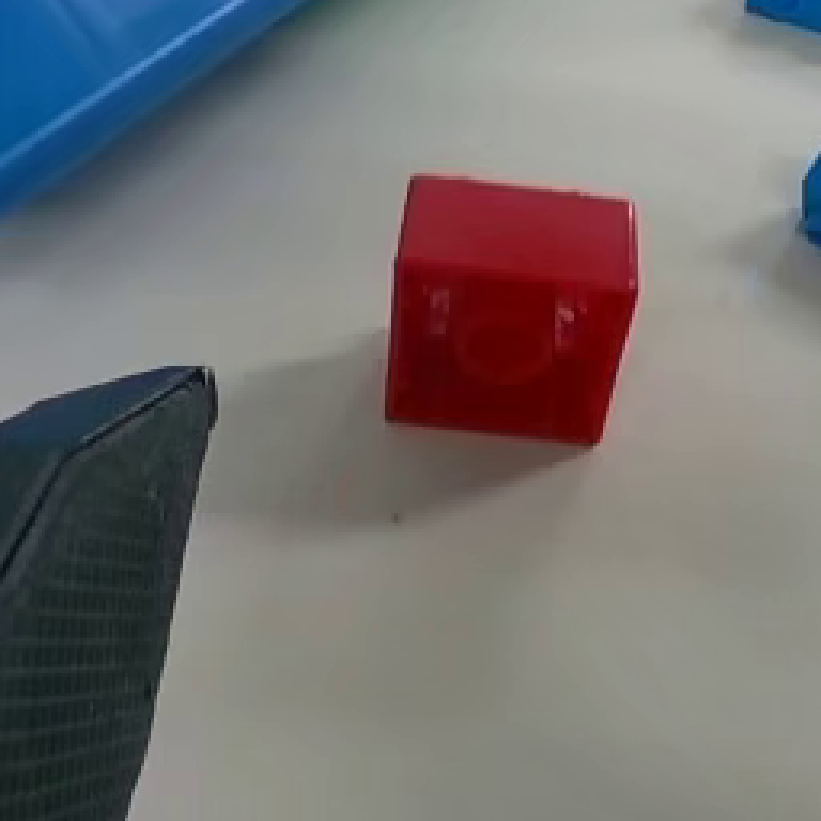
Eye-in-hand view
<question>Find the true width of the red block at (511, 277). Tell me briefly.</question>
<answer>About 1.2 inches across.</answer>
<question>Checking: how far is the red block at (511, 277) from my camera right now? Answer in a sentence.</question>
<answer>The camera is 6.3 inches from the red block at (511, 277).</answer>
